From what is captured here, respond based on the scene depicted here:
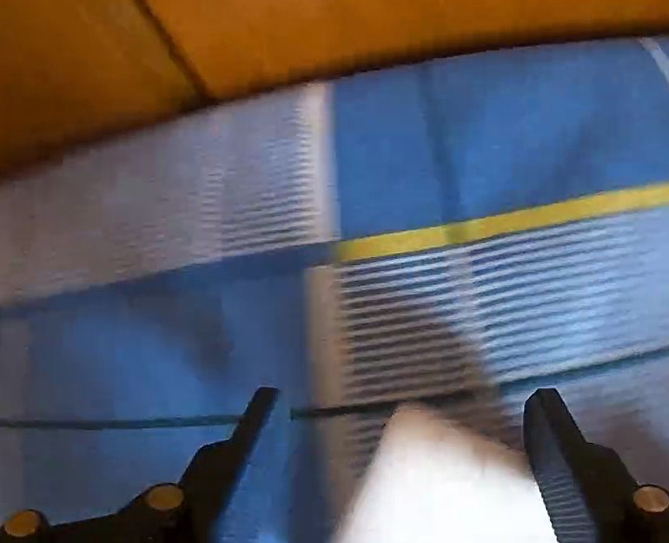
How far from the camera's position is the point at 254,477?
88 millimetres

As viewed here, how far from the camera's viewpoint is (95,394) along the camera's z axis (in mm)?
157

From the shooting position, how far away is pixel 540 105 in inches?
6.00

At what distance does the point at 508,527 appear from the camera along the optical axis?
3.79 inches

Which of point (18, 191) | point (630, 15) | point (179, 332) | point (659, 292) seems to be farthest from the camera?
point (18, 191)

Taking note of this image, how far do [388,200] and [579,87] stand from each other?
79 millimetres

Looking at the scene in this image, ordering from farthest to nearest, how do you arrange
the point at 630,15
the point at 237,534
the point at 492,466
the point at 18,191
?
the point at 18,191 > the point at 630,15 > the point at 492,466 > the point at 237,534

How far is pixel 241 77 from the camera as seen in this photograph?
0.700ft

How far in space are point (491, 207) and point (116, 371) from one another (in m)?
0.132

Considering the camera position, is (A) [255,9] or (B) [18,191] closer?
(A) [255,9]

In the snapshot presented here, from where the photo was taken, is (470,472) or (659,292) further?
(659,292)

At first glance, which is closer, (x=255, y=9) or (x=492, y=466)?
(x=492, y=466)

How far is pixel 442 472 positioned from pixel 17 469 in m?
0.158

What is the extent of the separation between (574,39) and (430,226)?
0.129 m

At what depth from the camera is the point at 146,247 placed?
6.73 inches

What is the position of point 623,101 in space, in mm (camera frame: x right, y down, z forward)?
(97, -59, 146)

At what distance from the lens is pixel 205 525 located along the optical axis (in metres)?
0.071

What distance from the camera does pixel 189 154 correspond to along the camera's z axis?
0.180 metres

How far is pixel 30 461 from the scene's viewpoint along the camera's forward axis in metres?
0.155

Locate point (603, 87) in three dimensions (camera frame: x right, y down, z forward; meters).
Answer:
(0.091, -0.064, 0.149)

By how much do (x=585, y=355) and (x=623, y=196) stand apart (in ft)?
0.169

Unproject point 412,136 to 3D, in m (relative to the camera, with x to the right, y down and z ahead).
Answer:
(0.025, -0.044, 0.160)

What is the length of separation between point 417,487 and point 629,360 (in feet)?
0.226
